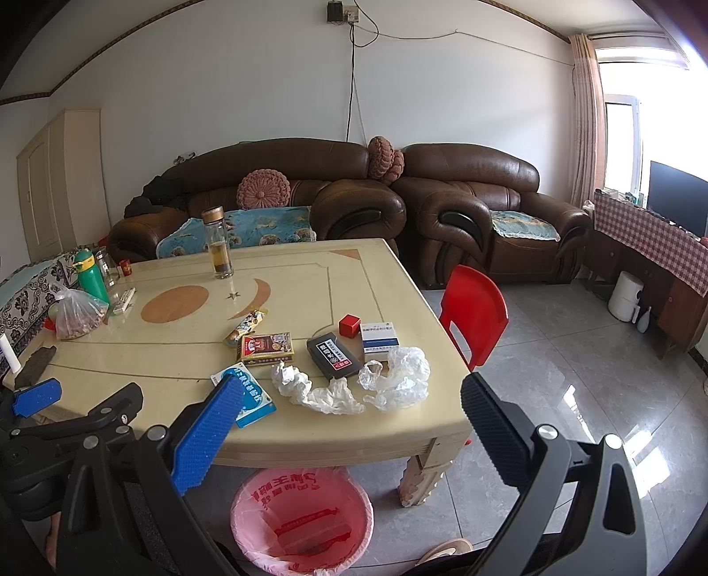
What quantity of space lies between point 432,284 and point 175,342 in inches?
54.97

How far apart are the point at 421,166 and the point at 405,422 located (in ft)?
6.212

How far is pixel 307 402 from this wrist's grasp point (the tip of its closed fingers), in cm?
22.9

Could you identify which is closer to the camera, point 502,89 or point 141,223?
point 141,223

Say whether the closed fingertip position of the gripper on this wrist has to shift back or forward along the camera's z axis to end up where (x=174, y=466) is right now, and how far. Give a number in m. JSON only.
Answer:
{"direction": "back", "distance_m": 0.071}

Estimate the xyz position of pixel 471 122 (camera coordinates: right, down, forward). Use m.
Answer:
(1.031, -1.516, 1.805)

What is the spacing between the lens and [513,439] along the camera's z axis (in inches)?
2.67

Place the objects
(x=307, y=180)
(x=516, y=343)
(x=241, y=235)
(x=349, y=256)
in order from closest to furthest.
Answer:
(x=349, y=256) → (x=516, y=343) → (x=241, y=235) → (x=307, y=180)

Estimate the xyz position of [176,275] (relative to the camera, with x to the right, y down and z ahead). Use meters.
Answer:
(-0.582, -0.080, 0.768)

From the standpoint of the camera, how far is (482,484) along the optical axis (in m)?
0.592

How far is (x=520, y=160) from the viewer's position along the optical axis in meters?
1.849

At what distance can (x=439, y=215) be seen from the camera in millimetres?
1353

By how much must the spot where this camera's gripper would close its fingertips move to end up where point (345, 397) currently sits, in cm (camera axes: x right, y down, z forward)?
(-0.9, 9.7, 22.7)

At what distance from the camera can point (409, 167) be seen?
1.811 m

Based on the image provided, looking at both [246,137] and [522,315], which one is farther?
[246,137]

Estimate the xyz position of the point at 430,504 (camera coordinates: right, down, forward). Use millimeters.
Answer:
(216, 559, 567)

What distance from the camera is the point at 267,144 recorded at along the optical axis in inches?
65.77

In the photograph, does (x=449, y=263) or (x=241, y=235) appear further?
(x=449, y=263)

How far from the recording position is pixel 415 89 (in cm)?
167.2

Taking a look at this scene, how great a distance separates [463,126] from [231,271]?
2.191 m

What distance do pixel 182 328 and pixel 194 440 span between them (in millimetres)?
545

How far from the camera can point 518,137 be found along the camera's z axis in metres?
1.853

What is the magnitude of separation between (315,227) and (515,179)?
69.40 inches

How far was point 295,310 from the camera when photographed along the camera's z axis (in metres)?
0.579

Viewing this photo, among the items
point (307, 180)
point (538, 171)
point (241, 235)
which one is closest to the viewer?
point (241, 235)

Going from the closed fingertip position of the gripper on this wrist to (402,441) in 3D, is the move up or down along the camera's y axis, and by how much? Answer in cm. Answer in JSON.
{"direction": "down", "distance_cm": 15.4}

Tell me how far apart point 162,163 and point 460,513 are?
2.866m
